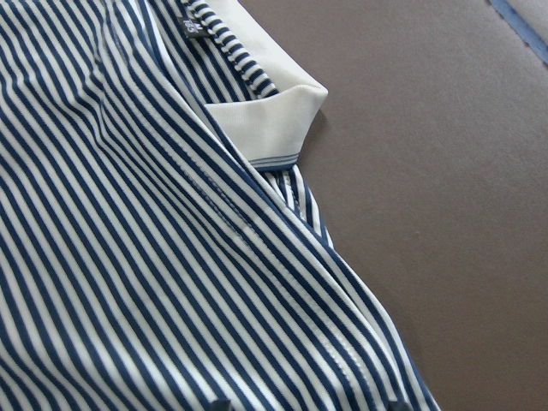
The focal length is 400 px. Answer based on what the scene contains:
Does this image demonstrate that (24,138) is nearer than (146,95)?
No

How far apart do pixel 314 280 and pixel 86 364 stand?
0.321 ft

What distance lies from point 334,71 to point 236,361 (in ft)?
0.512

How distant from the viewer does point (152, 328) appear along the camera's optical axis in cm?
16.5

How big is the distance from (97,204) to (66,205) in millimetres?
15

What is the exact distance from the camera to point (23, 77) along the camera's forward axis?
0.673ft

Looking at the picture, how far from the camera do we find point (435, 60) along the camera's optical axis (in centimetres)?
22.0

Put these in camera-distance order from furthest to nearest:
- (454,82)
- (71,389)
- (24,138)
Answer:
(454,82) → (24,138) → (71,389)

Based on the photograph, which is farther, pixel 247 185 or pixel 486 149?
pixel 486 149

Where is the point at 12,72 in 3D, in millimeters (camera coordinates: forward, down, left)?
(209, -70, 139)

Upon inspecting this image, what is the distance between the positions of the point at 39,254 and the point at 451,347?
0.185 metres

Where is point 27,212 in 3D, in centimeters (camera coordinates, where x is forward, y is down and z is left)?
(18.4, 0.4, 11.5)

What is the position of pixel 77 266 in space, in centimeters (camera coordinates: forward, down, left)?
(17.6, 2.8, 8.8)

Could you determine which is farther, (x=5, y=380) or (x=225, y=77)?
(x=225, y=77)

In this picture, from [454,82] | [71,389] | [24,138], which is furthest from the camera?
[454,82]

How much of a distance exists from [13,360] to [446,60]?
0.255 m

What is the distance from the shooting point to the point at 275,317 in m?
0.166

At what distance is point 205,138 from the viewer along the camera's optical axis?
16.9cm

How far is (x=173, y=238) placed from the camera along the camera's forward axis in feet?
0.582

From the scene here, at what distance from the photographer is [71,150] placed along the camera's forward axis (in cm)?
19.3

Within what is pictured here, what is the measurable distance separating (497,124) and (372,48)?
0.078 meters

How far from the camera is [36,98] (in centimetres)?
19.9

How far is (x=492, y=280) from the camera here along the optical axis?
0.583 ft
